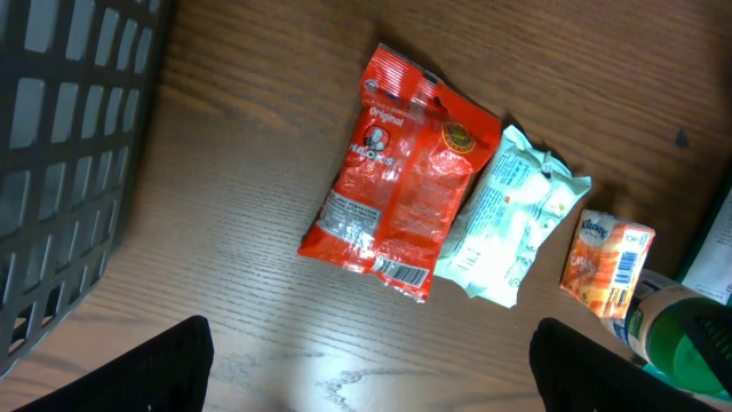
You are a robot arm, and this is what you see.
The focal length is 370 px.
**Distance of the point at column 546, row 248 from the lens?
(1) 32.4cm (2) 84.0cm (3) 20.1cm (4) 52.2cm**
1

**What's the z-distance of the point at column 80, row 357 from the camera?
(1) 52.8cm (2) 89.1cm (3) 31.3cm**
3

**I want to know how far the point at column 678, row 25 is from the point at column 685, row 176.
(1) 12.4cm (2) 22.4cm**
1

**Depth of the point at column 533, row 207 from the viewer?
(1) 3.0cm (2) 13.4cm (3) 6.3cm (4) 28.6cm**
4

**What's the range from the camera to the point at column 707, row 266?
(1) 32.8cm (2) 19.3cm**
1

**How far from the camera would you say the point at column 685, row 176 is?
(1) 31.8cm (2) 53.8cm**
1

